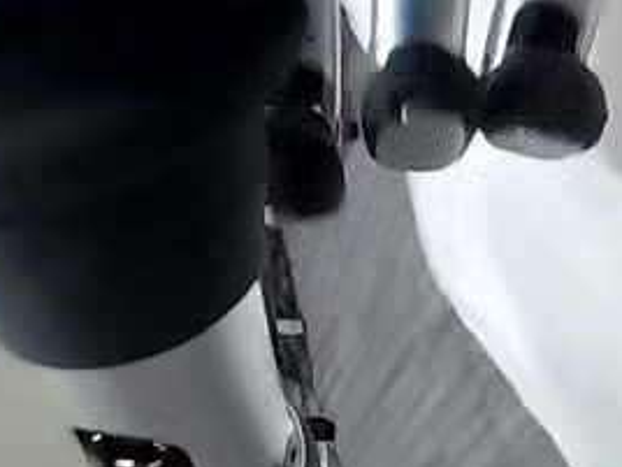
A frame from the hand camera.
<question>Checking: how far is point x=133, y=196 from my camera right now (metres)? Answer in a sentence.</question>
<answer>The z-distance from the camera to point x=133, y=196 is 0.065 m.</answer>
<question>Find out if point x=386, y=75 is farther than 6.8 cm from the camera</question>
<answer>yes</answer>
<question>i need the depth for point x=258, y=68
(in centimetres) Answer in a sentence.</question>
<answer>The z-distance from the camera to point x=258, y=68 is 6.6 cm.</answer>
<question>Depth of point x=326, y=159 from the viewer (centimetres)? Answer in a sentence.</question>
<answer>The z-distance from the camera to point x=326, y=159 is 12.7 cm.</answer>
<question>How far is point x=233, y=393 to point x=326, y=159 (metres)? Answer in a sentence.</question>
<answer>The distance separating point x=233, y=393 and point x=326, y=159 is roughly 0.048 m.</answer>
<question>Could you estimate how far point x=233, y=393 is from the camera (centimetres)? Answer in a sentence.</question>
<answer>The range from the camera to point x=233, y=393 is 9.9 cm.</answer>
